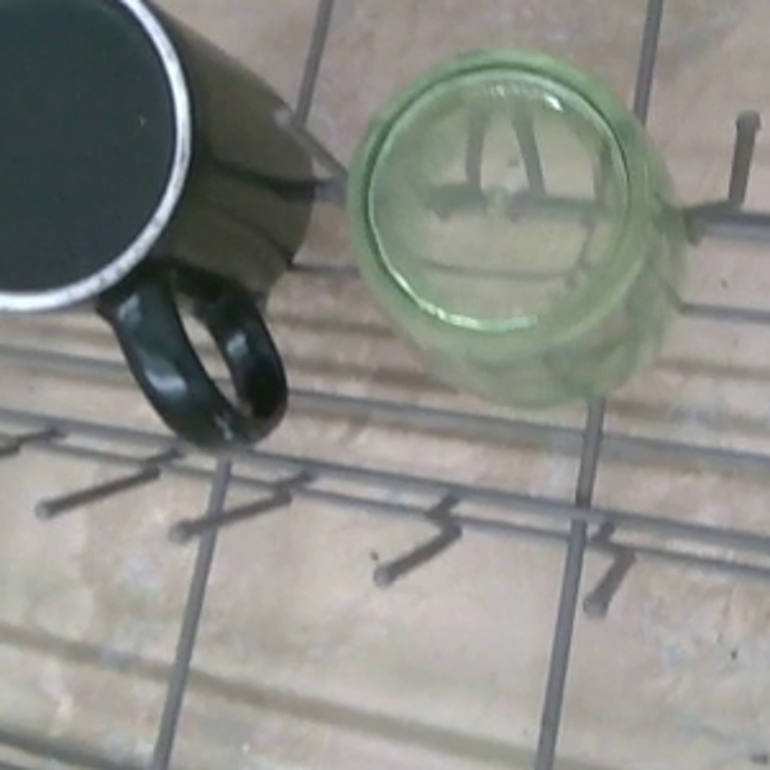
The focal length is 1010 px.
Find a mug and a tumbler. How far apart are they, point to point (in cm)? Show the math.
Mug: at (29, 136), depth ≈ 22.6 cm
Tumbler: at (515, 226), depth ≈ 20.6 cm
Gap across the image ≈ 11.0 cm
Depth gap = 22.6 − 20.6 = 2.0 cm
Total distance = √(gap across the image² + depth gap²) = √(11.0² + 2.0²) = 11.2 cm
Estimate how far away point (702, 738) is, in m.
0.28
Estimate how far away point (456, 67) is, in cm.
20.5
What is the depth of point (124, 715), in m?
0.33
